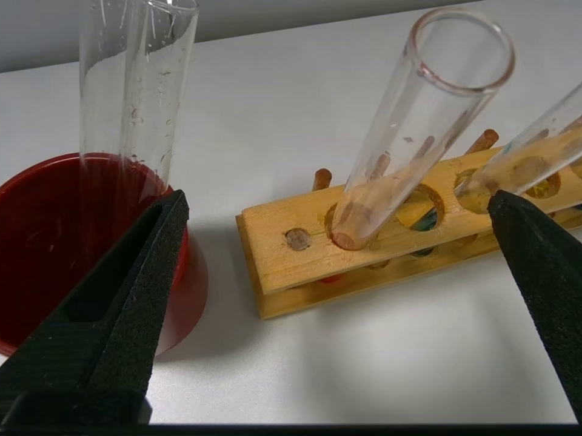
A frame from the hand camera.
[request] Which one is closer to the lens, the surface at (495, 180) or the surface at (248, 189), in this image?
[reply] The surface at (495, 180).
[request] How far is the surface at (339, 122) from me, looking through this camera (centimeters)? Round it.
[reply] 28 cm.
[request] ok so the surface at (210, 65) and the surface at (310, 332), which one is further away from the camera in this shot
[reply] The surface at (210, 65).
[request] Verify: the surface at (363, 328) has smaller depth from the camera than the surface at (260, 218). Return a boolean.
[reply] False
